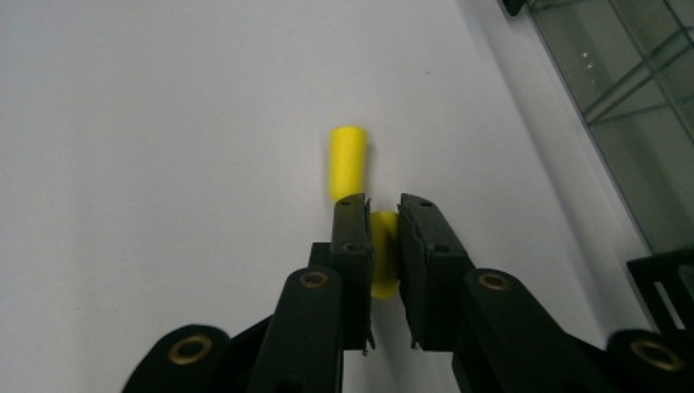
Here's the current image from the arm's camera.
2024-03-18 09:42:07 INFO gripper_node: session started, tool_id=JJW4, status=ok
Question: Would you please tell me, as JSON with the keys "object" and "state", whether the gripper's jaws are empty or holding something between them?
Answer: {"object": "gripper jaws", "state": "holding something"}

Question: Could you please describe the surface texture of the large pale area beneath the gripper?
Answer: It looks smooth and plain, with hardly any markings.

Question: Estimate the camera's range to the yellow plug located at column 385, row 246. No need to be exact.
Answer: The camera is separated from the yellow plug located at column 385, row 246 by 9 centimetres.

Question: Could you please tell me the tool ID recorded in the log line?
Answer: The tool ID recorded in the log line is JJW4.

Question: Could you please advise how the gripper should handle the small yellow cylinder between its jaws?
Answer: Please hold it with a light, steady grip, as it is small and could be squashed or slip out.

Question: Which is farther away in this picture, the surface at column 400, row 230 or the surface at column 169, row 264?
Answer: Of the surface at column 400, row 230 and the surface at column 169, row 264, the camera is farther from the surface at column 169, row 264.

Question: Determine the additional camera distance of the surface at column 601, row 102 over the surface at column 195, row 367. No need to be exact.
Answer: From the viewpoint, the surface at column 601, row 102 is farther than the surface at column 195, row 367 by approximately 6 centimetres.

